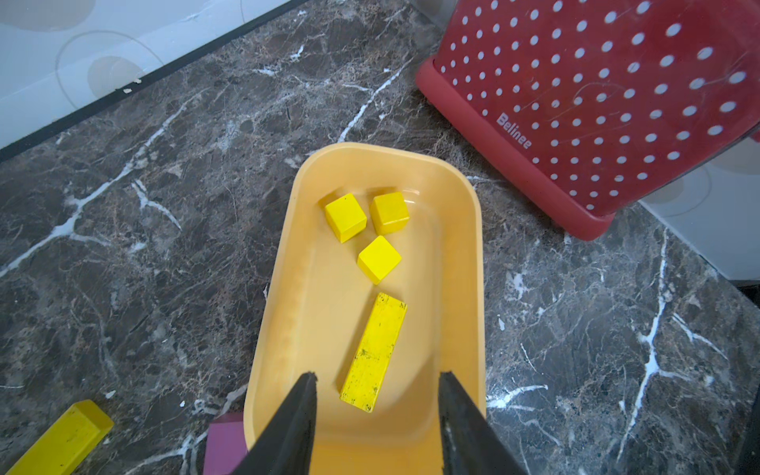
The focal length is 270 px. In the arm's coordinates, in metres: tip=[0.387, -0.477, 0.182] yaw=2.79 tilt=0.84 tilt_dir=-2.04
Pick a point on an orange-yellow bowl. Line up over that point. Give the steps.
Orange-yellow bowl: pixel (456, 287)
Going straight down, the gripper lands at: (354, 363)
Error right in the image ~ 0.093 m
Error up in the image ~ 0.061 m
Image right, in the arm's axes = (cos(yaw), sin(yaw)) = (cos(2.79), sin(2.79)) = (-0.939, 0.344)
Image up, in the arm's axes = (-sin(yaw), cos(yaw)) = (-0.344, -0.939)
Move = error right * image right + error up * image up = 0.093 * (-0.939, 0.344) + 0.061 * (-0.344, -0.939) = (-0.108, -0.025) m
New position = tip + move = (0.387, -0.477) + (-0.108, -0.025) = (0.279, -0.502) m
Distance to move = sqrt((-0.108)**2 + (-0.025)**2) = 0.111 m
Lined up to begin with (within 0.02 m)? 0.111 >= 0.02, so no
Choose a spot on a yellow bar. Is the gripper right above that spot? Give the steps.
Yellow bar: pixel (373, 351)
Going straight down, the gripper lands at: (354, 363)
Error right in the image ~ 0.016 m
Error up in the image ~ 0.009 m
Image right, in the arm's axes = (cos(yaw), sin(yaw)) = (cos(2.79), sin(2.79)) = (-0.939, 0.344)
Image up, in the arm's axes = (-sin(yaw), cos(yaw)) = (-0.344, -0.939)
Move = error right * image right + error up * image up = 0.016 * (-0.939, 0.344) + 0.009 * (-0.344, -0.939) = (-0.018, -0.003) m
New position = tip + move = (0.387, -0.477) + (-0.018, -0.003) = (0.369, -0.480) m
Distance to move = sqrt((-0.018)**2 + (-0.003)**2) = 0.018 m
Lined up (within 0.02 m)? 0.018 < 0.02, so yes
